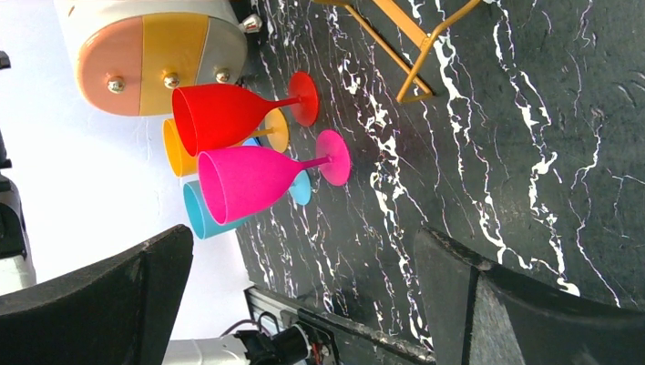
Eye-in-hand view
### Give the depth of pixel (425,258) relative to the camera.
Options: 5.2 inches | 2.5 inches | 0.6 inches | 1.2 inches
5.2 inches

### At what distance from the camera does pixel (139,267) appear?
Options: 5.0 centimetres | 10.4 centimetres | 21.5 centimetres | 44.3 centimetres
10.4 centimetres

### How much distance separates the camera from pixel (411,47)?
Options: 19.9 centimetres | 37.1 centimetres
37.1 centimetres

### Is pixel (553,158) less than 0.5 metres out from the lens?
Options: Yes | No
Yes

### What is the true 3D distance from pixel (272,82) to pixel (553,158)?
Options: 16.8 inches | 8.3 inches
16.8 inches

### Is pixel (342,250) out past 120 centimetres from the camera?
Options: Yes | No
No

